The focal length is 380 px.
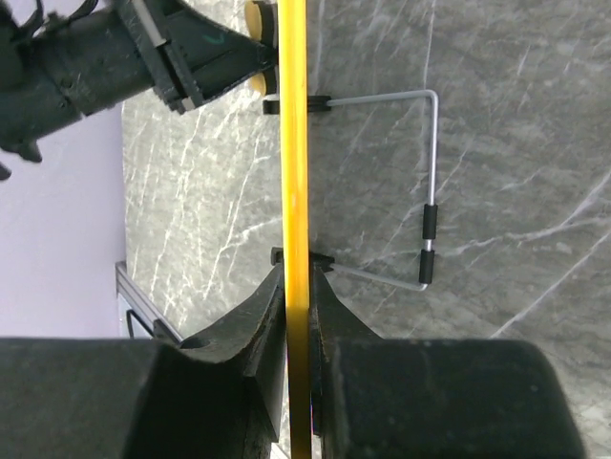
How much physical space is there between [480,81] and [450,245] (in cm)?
11.6

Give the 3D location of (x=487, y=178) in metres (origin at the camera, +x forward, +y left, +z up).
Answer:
(0.254, -0.119, 0.034)

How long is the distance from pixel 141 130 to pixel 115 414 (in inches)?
26.57

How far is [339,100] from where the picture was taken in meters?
0.330

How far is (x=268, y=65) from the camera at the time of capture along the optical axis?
0.311 metres

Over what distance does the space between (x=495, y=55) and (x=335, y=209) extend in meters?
0.178

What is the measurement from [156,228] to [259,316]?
2.018 ft

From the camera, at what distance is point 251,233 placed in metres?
0.456

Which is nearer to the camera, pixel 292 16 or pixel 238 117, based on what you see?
pixel 292 16

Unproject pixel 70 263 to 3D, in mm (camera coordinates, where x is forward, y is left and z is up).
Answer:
(752, 492, -72)

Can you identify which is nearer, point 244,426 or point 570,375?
point 244,426

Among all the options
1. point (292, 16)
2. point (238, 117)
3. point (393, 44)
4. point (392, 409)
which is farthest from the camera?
point (238, 117)

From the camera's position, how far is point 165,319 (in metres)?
0.692

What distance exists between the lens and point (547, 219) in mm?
233

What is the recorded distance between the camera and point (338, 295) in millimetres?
371

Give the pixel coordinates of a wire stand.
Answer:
(430, 190)

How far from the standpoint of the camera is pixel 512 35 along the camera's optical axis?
229 mm

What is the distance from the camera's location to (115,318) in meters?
0.882
